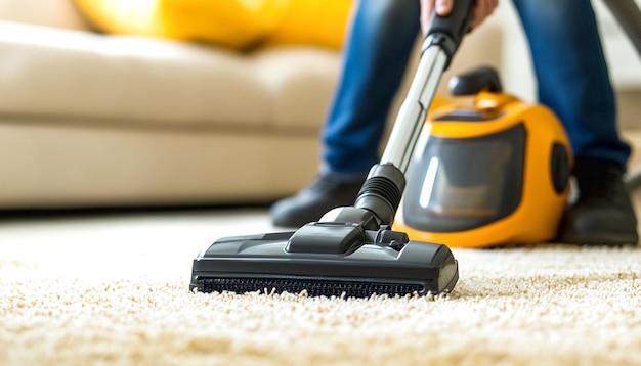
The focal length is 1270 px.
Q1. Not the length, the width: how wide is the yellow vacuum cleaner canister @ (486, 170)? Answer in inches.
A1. My estimate is 10.7 inches.

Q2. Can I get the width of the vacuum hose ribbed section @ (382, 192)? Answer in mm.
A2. About 48 millimetres.

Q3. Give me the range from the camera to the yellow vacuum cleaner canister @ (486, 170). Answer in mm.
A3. 1879 millimetres from the camera.

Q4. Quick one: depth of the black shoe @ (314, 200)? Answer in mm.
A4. I'd say 2204 millimetres.

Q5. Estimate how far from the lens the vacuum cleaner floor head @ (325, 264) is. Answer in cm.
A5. Maybe 132.3 centimetres.

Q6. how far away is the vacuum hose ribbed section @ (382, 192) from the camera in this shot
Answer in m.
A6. The vacuum hose ribbed section @ (382, 192) sits about 1.453 metres away.

